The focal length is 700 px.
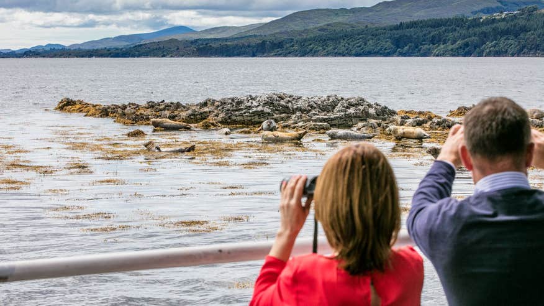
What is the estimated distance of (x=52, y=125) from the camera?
4228cm

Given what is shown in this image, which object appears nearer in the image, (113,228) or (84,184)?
(113,228)

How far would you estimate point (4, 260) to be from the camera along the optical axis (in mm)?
12844

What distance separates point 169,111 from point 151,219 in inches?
1261

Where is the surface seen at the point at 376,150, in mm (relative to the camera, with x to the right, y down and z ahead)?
(338, -9, 2277)

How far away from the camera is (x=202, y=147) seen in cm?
3008

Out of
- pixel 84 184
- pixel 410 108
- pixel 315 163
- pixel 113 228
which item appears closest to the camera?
pixel 113 228

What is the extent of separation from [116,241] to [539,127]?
2749cm

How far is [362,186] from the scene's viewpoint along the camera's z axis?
2.16 meters

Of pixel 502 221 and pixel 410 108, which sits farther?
pixel 410 108

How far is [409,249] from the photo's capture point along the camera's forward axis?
7.91 feet

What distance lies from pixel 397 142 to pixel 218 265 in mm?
20531

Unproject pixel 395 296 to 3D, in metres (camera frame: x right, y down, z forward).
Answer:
(0.39, 0.46, 2.22)

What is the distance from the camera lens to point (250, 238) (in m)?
14.1

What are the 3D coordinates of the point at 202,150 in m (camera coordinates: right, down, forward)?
(-2.87, -0.09, 29.05)

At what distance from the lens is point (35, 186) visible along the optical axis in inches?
805

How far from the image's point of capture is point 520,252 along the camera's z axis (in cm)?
242

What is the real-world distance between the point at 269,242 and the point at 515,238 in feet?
3.02

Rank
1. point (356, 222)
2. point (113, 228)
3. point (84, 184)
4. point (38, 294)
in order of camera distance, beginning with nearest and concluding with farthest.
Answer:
point (356, 222) < point (38, 294) < point (113, 228) < point (84, 184)

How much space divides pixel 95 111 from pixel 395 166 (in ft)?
104

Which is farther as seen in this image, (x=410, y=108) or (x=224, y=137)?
(x=410, y=108)

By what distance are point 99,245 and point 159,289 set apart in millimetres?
2968

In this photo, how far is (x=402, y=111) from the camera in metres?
45.7
